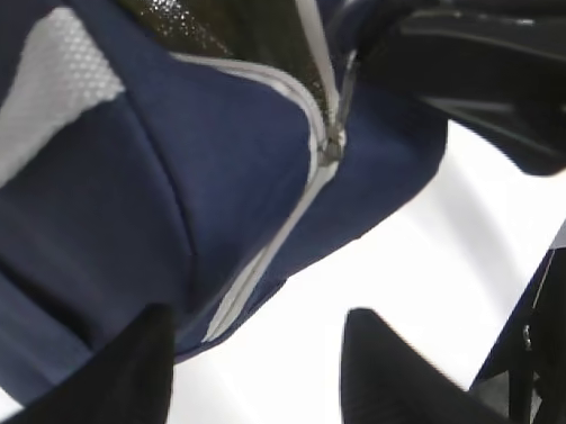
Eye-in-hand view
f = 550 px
Tell me how far into the scene the surface at (521, 323) sits, measured from the camera. Report lengths in millimeters.
1077 mm
Tell me how far into the scene the surface at (553, 195) sits, measured from the camera. Report lengths in millimeters.
652 mm
Tell me how far into the scene the surface at (396, 255) sits, measured from the camera. Report lengths in millimeters.
483 mm
Tell me how far into the scene the surface at (481, 289) sits, measured from the camera. Report lengths in millimeters.
537 mm
Tell me how far into the scene the surface at (563, 298) sits, measured from the camera. Report lengths in millimeters.
1146 mm
Tell me how far into the scene the surface at (358, 366) sits, measured from the camera. Report lengths in millimeters.
106 mm
Tell me the distance from the viewpoint to the surface at (490, 343). Report lengths in millimeters.
527 mm
Measure how far the surface at (358, 366) and the surface at (553, 195) are from each other. Report lengths in millimeters.
622 mm
